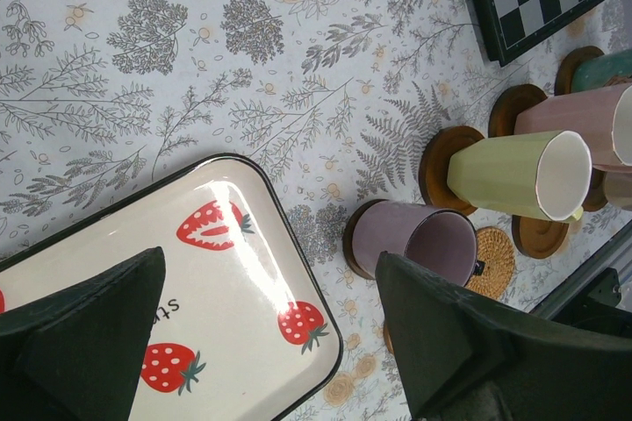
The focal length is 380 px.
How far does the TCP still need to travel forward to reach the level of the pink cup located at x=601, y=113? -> 23.6 cm
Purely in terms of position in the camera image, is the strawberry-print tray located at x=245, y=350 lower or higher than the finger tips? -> lower
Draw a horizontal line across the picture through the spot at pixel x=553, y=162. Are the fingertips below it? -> yes
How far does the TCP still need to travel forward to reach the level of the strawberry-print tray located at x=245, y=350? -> 5.4 cm
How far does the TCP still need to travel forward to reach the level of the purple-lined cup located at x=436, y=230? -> 14.5 cm
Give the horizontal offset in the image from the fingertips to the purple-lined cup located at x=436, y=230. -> right by 16.0 cm
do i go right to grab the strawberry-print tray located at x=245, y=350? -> no
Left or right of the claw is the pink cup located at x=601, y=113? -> right
